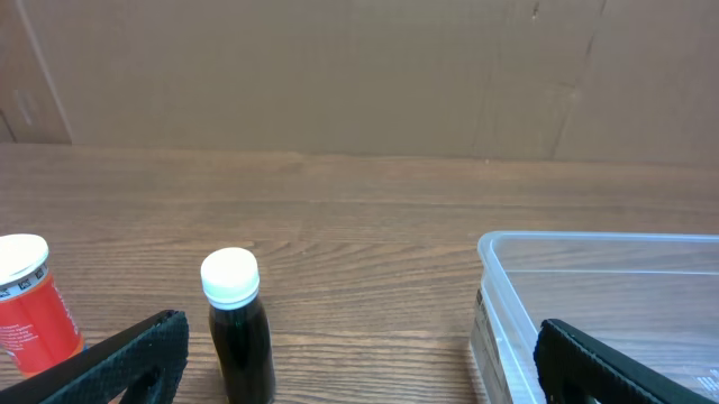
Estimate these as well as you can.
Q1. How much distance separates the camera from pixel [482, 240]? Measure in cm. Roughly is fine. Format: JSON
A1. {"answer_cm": 25}

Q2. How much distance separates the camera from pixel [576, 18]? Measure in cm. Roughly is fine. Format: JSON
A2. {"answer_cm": 53}

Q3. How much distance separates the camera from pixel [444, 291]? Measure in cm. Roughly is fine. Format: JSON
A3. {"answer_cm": 35}

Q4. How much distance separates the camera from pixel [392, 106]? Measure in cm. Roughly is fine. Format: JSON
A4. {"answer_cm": 58}

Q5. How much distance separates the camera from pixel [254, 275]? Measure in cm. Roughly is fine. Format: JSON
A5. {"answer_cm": 20}

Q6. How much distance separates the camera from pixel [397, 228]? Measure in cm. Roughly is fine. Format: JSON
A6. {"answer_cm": 43}

